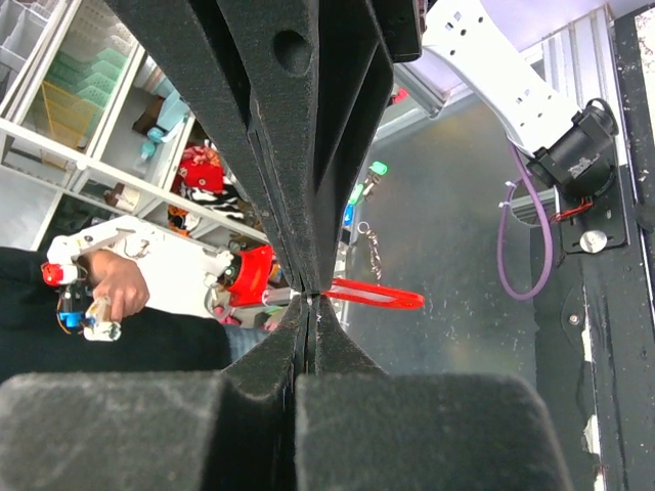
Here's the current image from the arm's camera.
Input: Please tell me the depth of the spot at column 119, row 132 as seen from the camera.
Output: 2.14m.
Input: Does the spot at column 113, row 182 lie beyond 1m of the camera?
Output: Yes.
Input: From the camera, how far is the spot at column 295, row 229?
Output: 0.12m.
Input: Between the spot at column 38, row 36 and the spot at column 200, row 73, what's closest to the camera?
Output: The spot at column 200, row 73.
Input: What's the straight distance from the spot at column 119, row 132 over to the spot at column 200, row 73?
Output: 2.40m.
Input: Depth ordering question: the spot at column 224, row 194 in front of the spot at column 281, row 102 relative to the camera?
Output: No.
